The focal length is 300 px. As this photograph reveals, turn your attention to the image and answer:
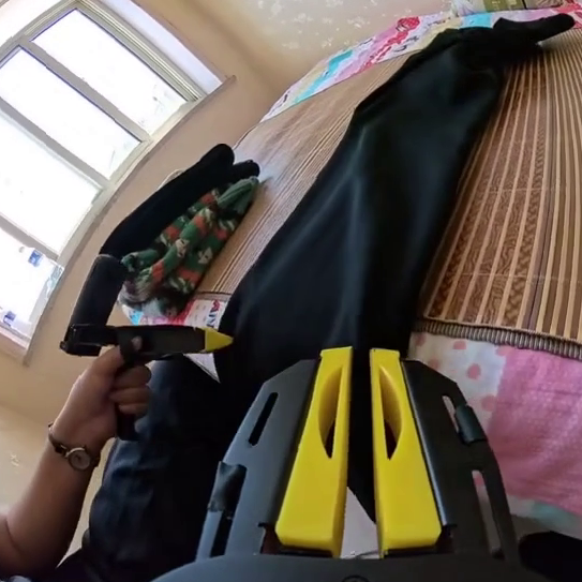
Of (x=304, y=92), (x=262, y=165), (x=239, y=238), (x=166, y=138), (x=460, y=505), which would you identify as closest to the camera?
(x=460, y=505)

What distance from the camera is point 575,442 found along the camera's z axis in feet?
0.300

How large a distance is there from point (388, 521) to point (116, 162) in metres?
2.041

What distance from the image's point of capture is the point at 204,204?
586 millimetres

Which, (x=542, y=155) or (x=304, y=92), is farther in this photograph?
(x=304, y=92)

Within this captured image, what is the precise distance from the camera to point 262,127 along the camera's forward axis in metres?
1.175

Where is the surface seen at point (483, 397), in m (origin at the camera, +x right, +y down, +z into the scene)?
(0.108, 0.057, 0.139)

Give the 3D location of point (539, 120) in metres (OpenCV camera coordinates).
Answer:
(0.261, -0.217, 0.245)

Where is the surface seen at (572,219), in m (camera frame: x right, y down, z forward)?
(0.197, -0.067, 0.157)

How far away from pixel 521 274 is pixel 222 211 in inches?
19.82

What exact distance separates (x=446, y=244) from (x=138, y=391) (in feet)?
1.082

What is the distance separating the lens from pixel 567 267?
14.1 cm

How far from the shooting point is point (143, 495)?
0.334 metres

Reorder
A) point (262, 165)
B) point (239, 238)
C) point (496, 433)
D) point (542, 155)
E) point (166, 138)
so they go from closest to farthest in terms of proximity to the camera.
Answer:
point (496, 433), point (542, 155), point (239, 238), point (262, 165), point (166, 138)

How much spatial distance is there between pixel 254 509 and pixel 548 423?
0.151 m

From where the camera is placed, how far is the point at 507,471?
115 millimetres

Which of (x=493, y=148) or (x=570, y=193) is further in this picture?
(x=493, y=148)

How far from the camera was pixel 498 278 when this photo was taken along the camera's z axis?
0.174 metres

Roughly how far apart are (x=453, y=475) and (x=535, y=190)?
9.94 inches

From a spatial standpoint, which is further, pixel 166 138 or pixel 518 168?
pixel 166 138

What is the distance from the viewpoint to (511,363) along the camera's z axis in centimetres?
13.5

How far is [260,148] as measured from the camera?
910 mm

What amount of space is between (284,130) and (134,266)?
0.626 meters
